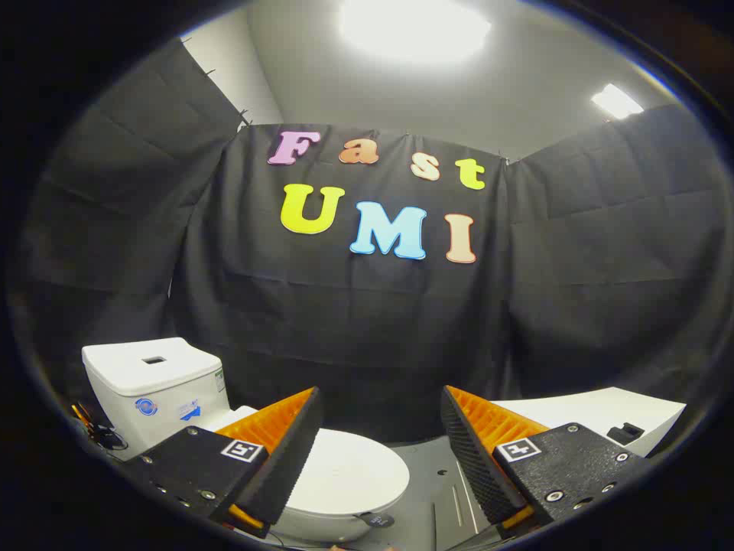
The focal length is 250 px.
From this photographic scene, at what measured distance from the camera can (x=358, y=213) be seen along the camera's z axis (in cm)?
125.9

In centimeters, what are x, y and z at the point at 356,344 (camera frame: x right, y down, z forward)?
(-5.0, 35.3, 108.0)

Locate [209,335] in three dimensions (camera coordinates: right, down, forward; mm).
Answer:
(-782, 322, 1020)

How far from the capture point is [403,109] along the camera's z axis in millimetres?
2309

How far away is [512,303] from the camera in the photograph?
1.083m

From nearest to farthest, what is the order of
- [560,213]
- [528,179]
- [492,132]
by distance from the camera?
[560,213] → [528,179] → [492,132]

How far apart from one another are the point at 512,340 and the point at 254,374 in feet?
4.134

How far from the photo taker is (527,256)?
1077mm

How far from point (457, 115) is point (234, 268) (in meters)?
2.752

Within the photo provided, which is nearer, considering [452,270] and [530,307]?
[530,307]

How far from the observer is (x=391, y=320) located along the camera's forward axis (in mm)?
1121

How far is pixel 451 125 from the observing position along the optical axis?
89.25 inches

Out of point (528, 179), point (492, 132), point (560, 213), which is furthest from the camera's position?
point (492, 132)

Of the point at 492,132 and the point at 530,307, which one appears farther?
the point at 492,132

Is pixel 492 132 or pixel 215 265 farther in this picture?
pixel 492 132

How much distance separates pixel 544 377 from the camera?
2.536 feet

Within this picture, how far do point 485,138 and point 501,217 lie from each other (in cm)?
173.4

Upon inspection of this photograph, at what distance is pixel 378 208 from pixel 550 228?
895 millimetres

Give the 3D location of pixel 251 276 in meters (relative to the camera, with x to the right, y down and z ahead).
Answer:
(-0.559, 0.001, 1.120)

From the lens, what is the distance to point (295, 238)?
1.198 meters

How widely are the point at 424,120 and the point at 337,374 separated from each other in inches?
119.24

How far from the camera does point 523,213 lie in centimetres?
118.1

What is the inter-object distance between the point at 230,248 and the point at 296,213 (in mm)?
399
